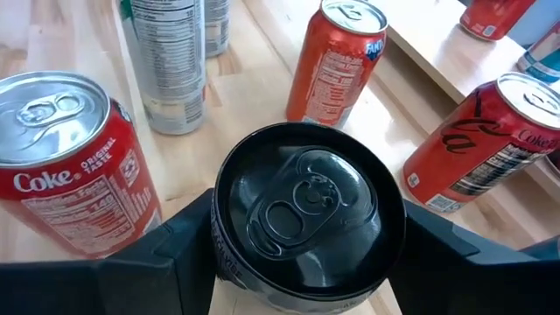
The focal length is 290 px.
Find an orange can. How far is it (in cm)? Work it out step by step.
Position in the image: (337, 60)
Edge pixels: (301, 53), (372, 72)
Apparent span = √((372 − 301)² + (72 − 53)²) = 73 px
True span ≈ 6.1 cm
Depth = focal length × true span / apparent span = 290 × 6.1 / 73 = 24.2 cm
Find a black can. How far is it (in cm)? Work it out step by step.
Position in the image: (301, 206)
Edge pixels: (219, 171), (392, 265)
Apparent span = √((392 − 219)² + (265 − 171)²) = 197 px
True span ≈ 5.2 cm
Depth = focal length × true span / apparent span = 290 × 5.2 / 197 = 7.7 cm
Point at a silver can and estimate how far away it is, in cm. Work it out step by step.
Position in the image: (166, 60)
Edge pixels: (133, 67), (205, 67)
Apparent span = 205 − 133 = 72 px
True span ≈ 5.3 cm
Depth = focal length × true span / apparent span = 290 × 5.3 / 72 = 21.3 cm
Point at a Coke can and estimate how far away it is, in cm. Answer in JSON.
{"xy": [65, 162], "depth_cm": 11.3}
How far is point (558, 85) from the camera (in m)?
0.36
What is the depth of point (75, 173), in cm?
11.6
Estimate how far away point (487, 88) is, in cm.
20.0
